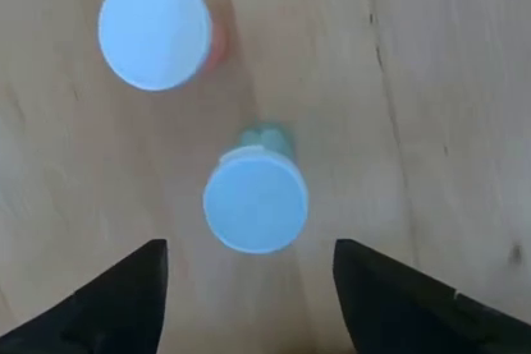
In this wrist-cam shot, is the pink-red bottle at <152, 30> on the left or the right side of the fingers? left
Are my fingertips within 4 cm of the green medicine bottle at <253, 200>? Yes.
